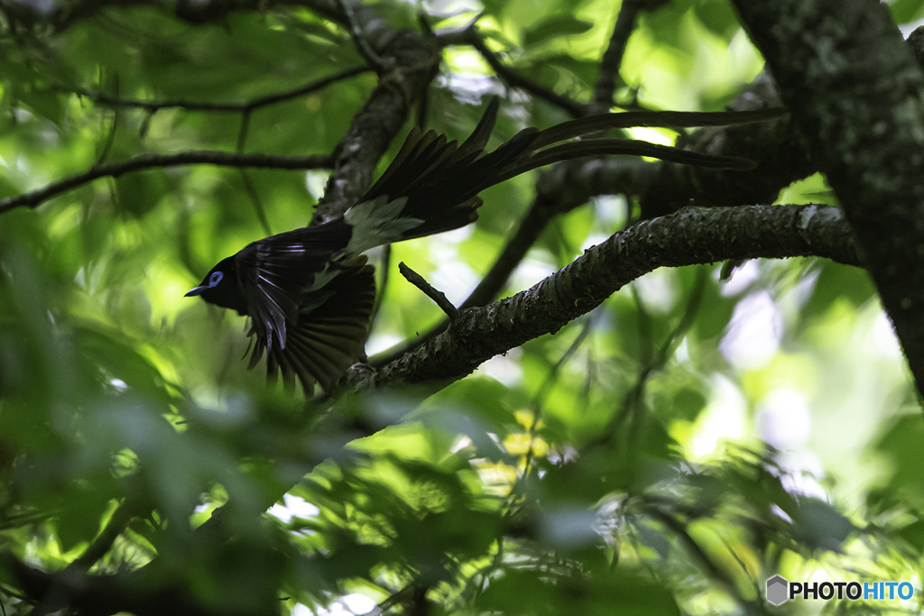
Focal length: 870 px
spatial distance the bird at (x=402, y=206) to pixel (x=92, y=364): 12.9 inches.
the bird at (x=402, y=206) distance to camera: 25.9 inches.
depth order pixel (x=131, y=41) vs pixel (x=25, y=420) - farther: Pixel (x=131, y=41).
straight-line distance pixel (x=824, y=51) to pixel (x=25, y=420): 13.7 inches.
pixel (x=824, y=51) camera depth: 13.2 inches.
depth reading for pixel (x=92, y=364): 14.4 inches.
